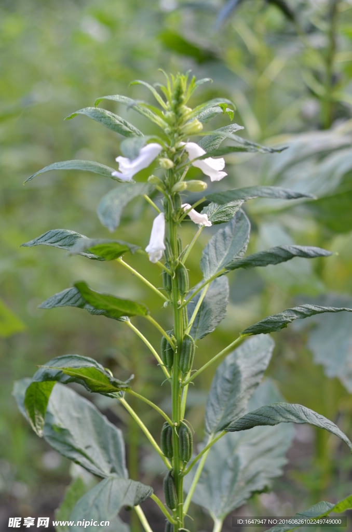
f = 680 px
- Could you tell me whether the white tubular flower seen at (137,162) would fit into a gap 30 mm wide? Yes or no?
= Yes.
- Could you tell me whether the green seed pod seen at (187,354) would fit into a gap 20 mm wide? Yes or no?
= Yes.
- What is the real-world size of the green seed pod seen at (187,354) at its longest (mm)? Leave out the unit.
= 22
- What is the distance between the white flower petal seen at (157,239) and the white tubular flower seen at (137,162), measured point to point (mm)? Leave out the unit.
= 42
- What's the end-to-end length of the white tubular flower seen at (137,162) (mm)? Leave out the unit.
= 29
